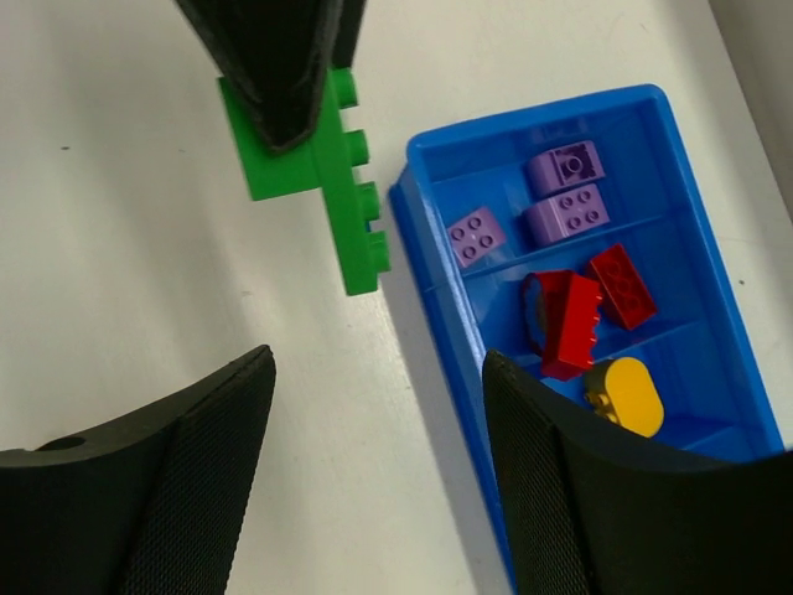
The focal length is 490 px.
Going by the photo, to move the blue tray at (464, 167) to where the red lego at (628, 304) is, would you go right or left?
right
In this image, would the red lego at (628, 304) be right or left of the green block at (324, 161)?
right
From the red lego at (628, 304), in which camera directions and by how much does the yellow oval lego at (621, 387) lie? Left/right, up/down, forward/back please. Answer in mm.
left by 17, down by 62, back by 23
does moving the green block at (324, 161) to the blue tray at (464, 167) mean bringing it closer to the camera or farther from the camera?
farther
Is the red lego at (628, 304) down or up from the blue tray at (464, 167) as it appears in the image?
down
